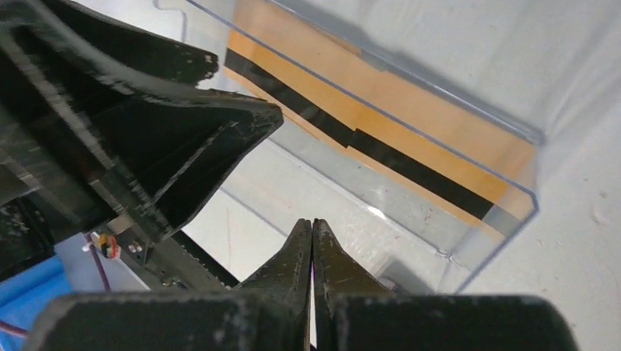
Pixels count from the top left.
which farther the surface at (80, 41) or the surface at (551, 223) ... the surface at (551, 223)
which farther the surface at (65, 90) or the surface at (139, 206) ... the surface at (139, 206)
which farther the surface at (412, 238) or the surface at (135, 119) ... the surface at (412, 238)
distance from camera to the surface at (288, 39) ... 22.8 centimeters
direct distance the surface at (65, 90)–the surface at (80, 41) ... 1.7 centimeters
